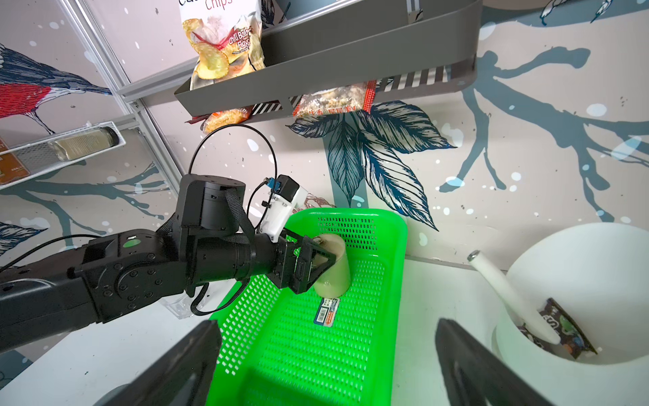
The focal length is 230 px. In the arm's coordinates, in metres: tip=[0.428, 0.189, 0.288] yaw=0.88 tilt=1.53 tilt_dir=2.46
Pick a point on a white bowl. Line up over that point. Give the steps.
White bowl: at (579, 253)
Spot straight below the gripper: below the image
Offset right in the image ≈ 0.262 m
Offset up in the image ≈ 0.137 m
Image right, in the arm's axes = (cos(yaw), sin(yaw)) = (cos(0.88), sin(0.88)) = (0.637, 0.771)
Image up, in the arm's axes = (-sin(yaw), cos(yaw)) = (-0.771, 0.637)
Move = offset right * image right + offset up * image up = 0.262 * (0.637, 0.771) + 0.137 * (-0.771, 0.637) = (0.061, 0.289) m
New position = tip + move = (0.428, 0.189) + (0.061, 0.289) = (0.489, 0.478) m
Length of the move = sqrt(0.061^2 + 0.289^2) = 0.295 m
Lined up already (within 0.02 m)? 0.295 >= 0.02, so no
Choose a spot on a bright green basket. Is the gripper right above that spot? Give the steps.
Bright green basket: at (400, 263)
Spot straight below the gripper: below the image
Offset right in the image ≈ 0.082 m
Offset up in the image ≈ 0.200 m
Image right, in the arm's axes = (cos(yaw), sin(yaw)) = (cos(0.88), sin(0.88)) = (0.637, 0.771)
Image up, in the arm's axes = (-sin(yaw), cos(yaw)) = (-0.771, 0.637)
Move = offset right * image right + offset up * image up = 0.082 * (0.637, 0.771) + 0.200 * (-0.771, 0.637) = (-0.102, 0.191) m
New position = tip + move = (0.428, 0.189) + (-0.102, 0.191) = (0.326, 0.380) m
Length of the move = sqrt((-0.102)^2 + 0.191^2) = 0.217 m
Lined up (within 0.02 m)? 0.217 >= 0.02, so no
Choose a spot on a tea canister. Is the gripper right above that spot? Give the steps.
Tea canister: at (334, 277)
Spot straight below the gripper: below the image
Offset right in the image ≈ -0.024 m
Offset up in the image ≈ 0.237 m
Image right, in the arm's axes = (cos(yaw), sin(yaw)) = (cos(0.88), sin(0.88)) = (0.637, 0.771)
Image up, in the arm's axes = (-sin(yaw), cos(yaw)) = (-0.771, 0.637)
Move = offset right * image right + offset up * image up = -0.024 * (0.637, 0.771) + 0.237 * (-0.771, 0.637) = (-0.198, 0.132) m
New position = tip + move = (0.428, 0.189) + (-0.198, 0.132) = (0.230, 0.321) m
Length of the move = sqrt((-0.198)^2 + 0.132^2) = 0.238 m
Lined up (within 0.02 m)? 0.238 >= 0.02, so no
